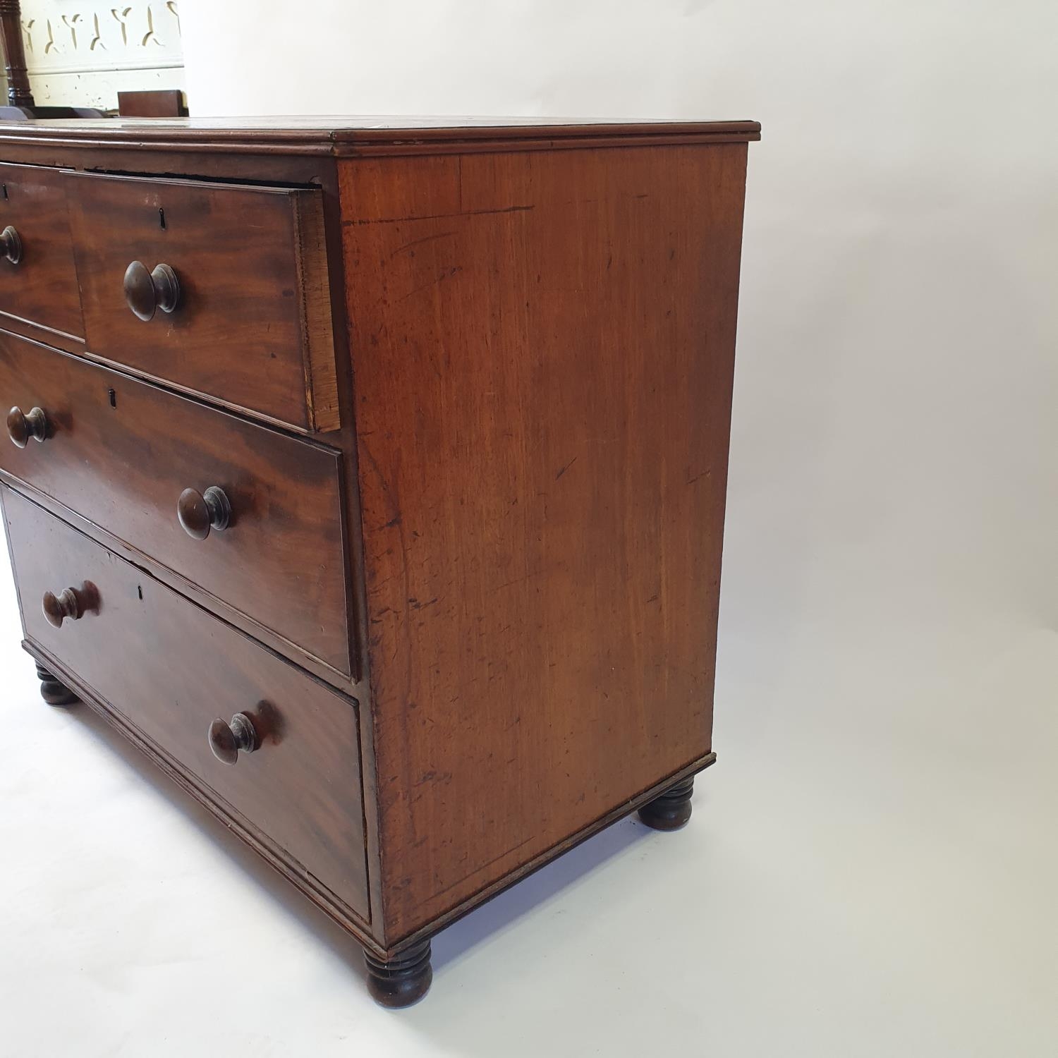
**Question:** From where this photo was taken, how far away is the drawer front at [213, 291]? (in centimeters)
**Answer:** around 182.5cm

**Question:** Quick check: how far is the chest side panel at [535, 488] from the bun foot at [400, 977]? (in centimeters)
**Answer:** around 57.2cm

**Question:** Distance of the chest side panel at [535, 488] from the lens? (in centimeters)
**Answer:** around 194.8cm

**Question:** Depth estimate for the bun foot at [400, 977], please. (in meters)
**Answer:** around 2.019m

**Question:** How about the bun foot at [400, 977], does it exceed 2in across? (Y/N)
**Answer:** Y

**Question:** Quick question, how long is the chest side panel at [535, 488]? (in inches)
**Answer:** around 31.0in

